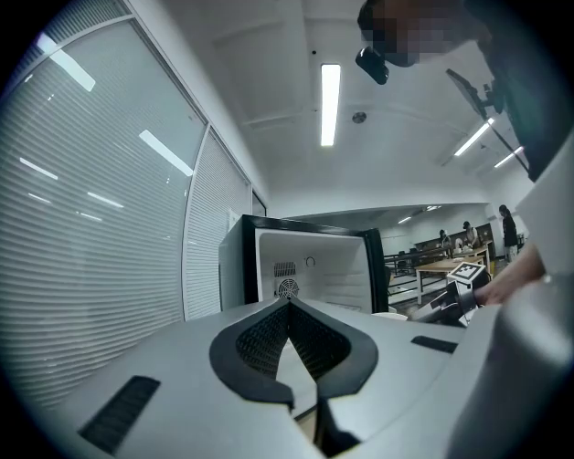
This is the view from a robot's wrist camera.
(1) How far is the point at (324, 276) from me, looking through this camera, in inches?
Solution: About 21.3 inches.
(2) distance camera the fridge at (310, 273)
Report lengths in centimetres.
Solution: About 53.1 centimetres.
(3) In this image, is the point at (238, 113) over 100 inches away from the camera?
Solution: No.
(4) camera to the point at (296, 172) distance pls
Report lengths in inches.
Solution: About 120.2 inches.
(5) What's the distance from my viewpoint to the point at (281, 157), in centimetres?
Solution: About 273.8 centimetres.
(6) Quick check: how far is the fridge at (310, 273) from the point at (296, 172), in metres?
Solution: About 2.943 metres.
